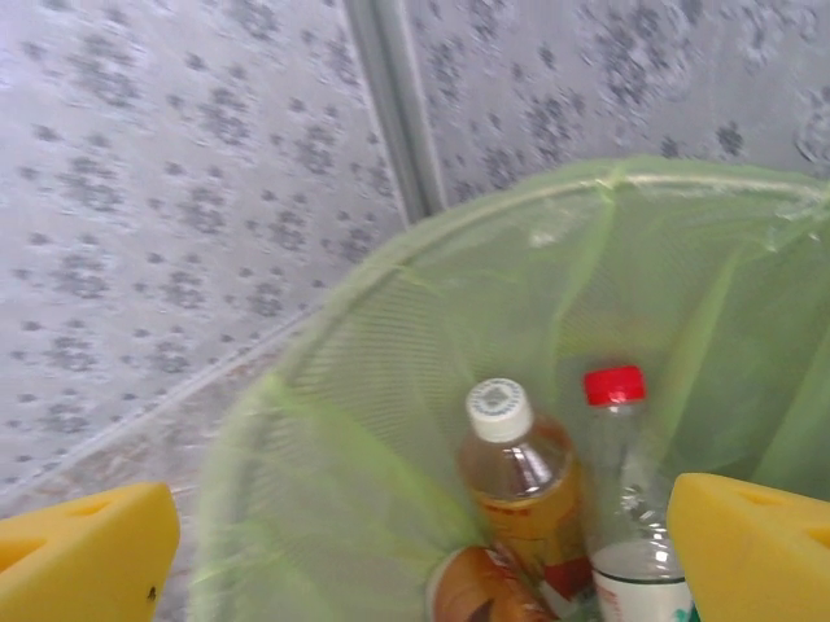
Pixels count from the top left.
- Should someone who says the white cap at (525, 481) appears left of the gripper in the wrist camera view be corrected?
= yes
- Which of the gripper's sides, right or left, faces the white cap at (525, 481) from the wrist camera's view?
= right
